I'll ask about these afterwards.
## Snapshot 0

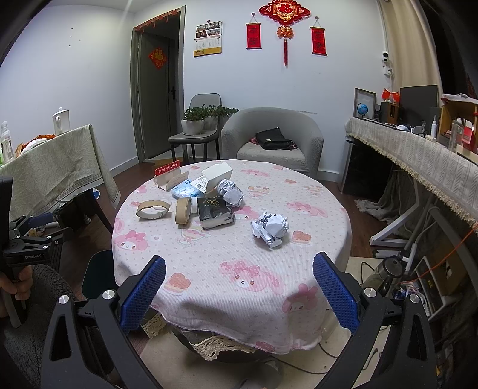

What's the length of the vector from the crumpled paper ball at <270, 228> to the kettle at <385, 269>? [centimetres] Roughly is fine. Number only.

63

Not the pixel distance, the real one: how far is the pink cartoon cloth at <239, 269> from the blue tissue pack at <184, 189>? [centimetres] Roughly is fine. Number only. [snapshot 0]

22

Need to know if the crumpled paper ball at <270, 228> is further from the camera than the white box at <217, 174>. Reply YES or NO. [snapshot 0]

NO.

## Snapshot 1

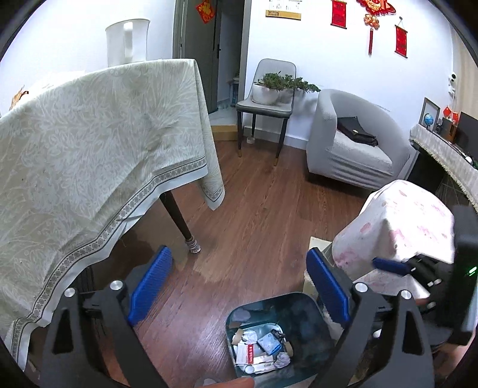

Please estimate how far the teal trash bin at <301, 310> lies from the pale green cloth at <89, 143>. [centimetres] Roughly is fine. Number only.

58

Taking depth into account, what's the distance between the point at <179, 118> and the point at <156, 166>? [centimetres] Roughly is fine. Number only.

11

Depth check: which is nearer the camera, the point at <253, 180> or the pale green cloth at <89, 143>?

pale green cloth at <89, 143>

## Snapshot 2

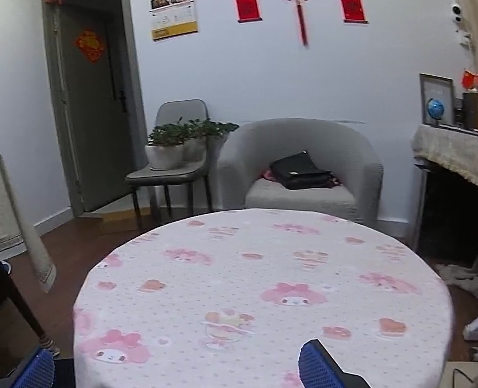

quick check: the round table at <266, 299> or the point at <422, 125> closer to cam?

round table at <266, 299>

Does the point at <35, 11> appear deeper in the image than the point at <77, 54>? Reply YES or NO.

NO.

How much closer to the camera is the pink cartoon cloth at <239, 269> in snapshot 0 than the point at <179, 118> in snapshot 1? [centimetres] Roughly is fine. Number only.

12

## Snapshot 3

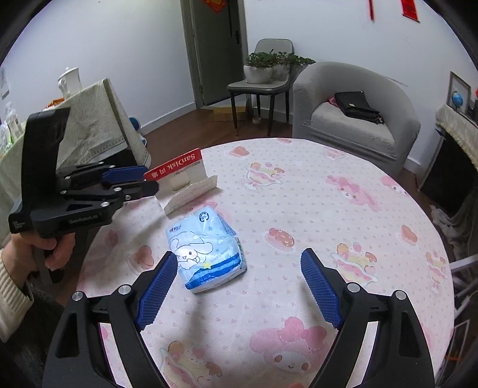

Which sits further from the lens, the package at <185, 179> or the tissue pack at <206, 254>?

package

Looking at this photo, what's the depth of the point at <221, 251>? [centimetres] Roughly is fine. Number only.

15

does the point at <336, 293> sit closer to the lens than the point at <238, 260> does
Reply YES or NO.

YES.

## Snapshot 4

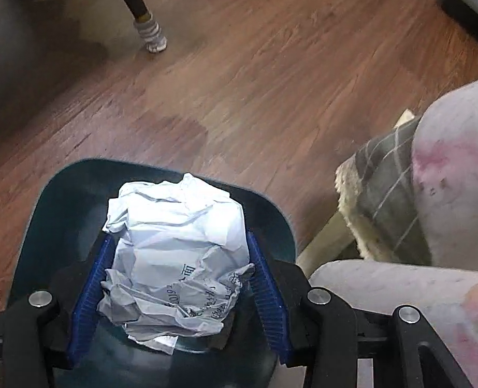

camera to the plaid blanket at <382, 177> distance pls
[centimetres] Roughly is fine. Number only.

24

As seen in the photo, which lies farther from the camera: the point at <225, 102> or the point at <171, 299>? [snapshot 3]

point at <225, 102>

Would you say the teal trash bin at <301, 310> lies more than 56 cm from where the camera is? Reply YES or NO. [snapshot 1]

NO.

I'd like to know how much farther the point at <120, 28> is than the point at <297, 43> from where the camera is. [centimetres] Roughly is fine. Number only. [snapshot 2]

119

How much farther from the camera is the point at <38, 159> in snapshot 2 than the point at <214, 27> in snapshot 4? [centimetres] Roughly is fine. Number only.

140

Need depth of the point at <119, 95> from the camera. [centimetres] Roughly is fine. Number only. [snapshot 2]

288

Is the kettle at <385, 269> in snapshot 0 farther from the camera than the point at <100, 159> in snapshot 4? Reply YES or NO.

YES.

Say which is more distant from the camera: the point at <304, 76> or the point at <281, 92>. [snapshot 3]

point at <281, 92>

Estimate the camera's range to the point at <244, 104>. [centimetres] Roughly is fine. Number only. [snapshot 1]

122

